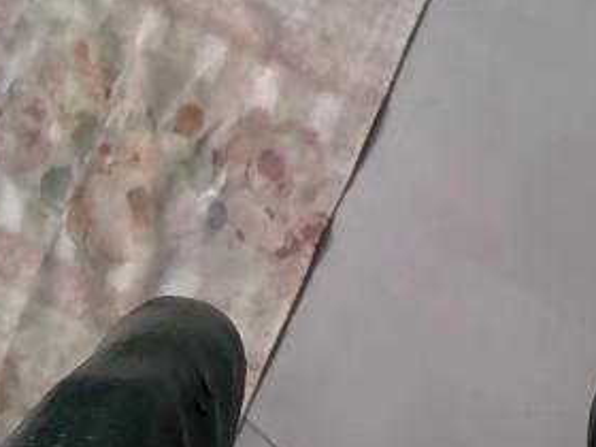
**Question:** Estimate how far from the lens the pink patterned rug at (154, 69) is. I need it in centimetres.
**Answer:** 69.8

**Question:** Along the viewing direction, how far away is point (416, 101)? I need it in centimetres.
**Answer:** 64.5

**Question:** Based on this photo, what's the distance between the pink patterned rug at (154, 69) and point (416, 101)? I need it in centimetres.
**Answer:** 20.1

**Question:** which is nearer, point (147, 354) or point (54, 239)
**Answer:** point (147, 354)

